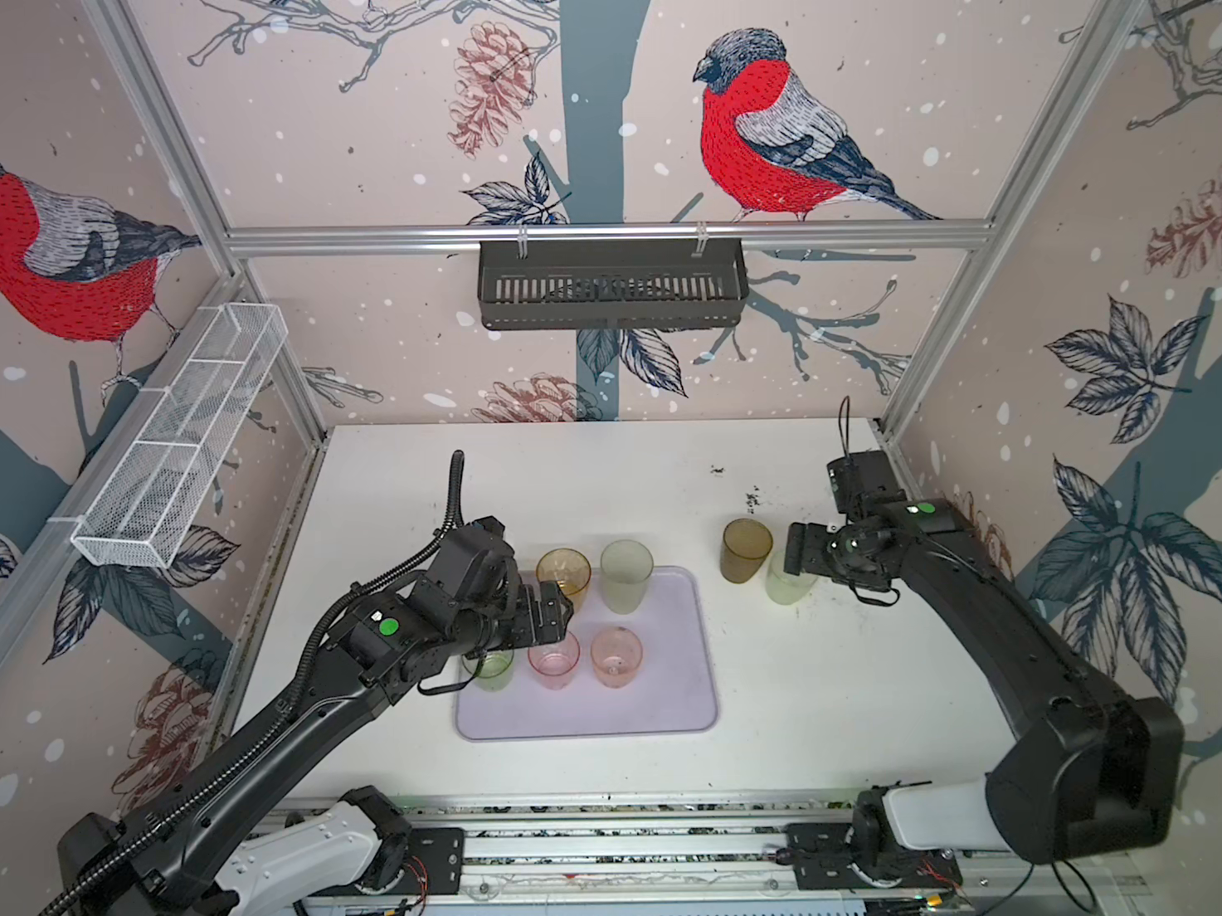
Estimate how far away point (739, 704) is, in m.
0.874
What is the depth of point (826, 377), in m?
1.190
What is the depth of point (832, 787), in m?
0.802
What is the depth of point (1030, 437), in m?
0.876
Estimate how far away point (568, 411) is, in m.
1.240
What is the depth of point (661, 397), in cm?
122.5
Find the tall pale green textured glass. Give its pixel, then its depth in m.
(624, 579), 0.935 m
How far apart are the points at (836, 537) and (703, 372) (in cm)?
55.0
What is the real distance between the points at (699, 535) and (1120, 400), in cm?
58.6
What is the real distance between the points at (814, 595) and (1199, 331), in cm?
55.8
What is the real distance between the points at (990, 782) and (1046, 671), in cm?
10.1
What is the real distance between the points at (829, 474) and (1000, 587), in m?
0.224
